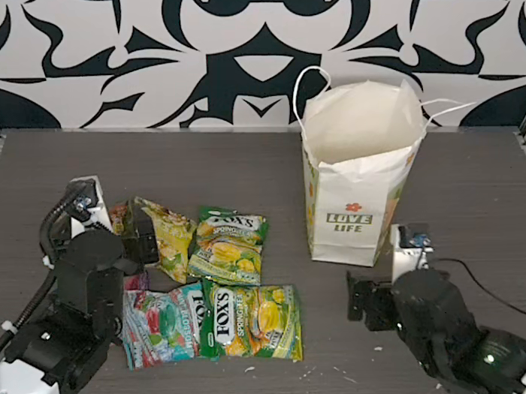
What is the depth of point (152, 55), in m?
1.137
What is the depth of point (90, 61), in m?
1.150
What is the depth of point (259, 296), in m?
0.947
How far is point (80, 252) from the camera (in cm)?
58.5
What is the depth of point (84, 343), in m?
0.589
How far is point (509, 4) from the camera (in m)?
1.053
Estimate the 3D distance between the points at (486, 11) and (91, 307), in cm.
90.3
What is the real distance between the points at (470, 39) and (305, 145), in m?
0.481
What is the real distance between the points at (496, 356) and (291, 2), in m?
0.719
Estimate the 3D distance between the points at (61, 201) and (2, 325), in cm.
17.4
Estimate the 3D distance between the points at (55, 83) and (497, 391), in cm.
98.7
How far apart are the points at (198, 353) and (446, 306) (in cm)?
42.9
